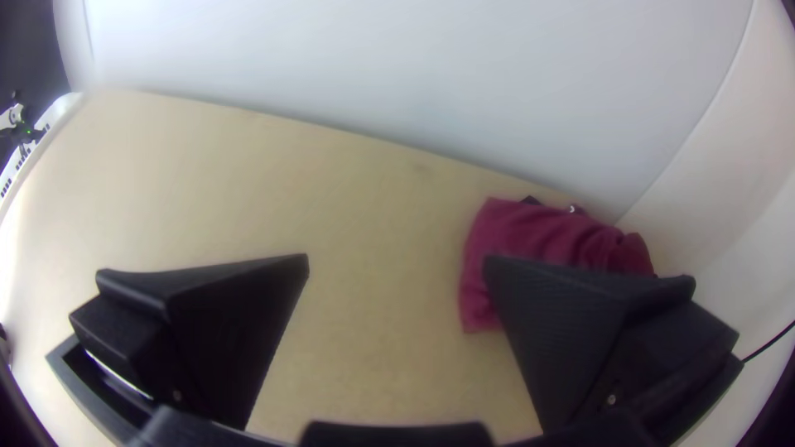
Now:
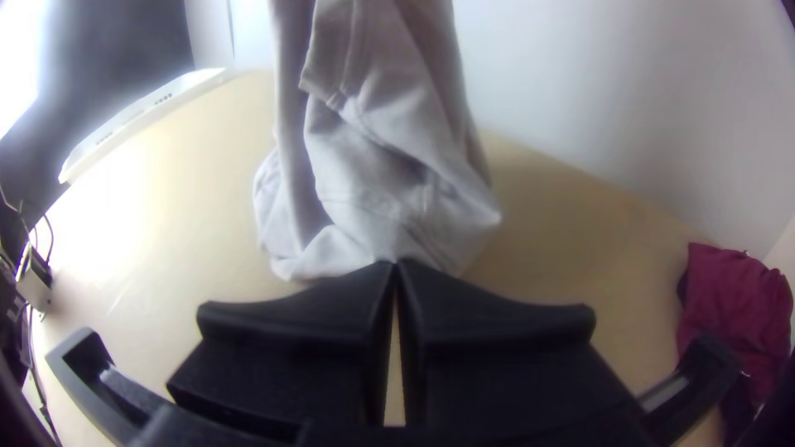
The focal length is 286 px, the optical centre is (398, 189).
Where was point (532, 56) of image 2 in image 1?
[313, 31]
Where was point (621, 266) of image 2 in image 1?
[383, 232]
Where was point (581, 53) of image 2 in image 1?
[361, 18]
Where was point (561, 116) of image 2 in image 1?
[351, 81]
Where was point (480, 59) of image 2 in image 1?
[270, 42]
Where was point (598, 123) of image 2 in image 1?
[390, 83]
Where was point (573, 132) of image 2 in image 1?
[366, 94]
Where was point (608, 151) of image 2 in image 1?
[407, 107]
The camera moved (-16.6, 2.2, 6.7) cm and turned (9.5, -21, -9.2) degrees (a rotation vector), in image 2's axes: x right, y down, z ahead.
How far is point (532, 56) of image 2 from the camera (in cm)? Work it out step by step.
Same point in image 1: (313, 31)
Lens distortion: too large to triangulate
Depth by eye ≈ 40.4 cm
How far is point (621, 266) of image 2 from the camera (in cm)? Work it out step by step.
Same point in image 1: (383, 232)
Lens distortion: too large to triangulate
Depth by eye ≈ 24.3 cm
